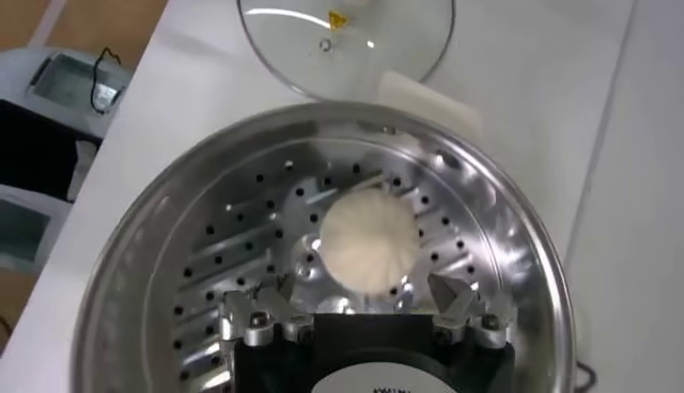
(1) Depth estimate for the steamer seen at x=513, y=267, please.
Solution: 26.7 centimeters.
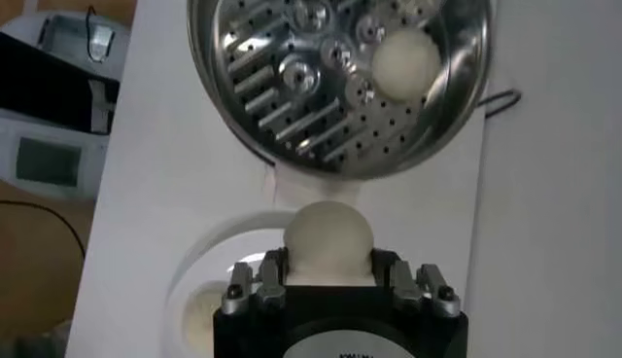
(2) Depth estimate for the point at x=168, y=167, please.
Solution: 48.5 centimeters.
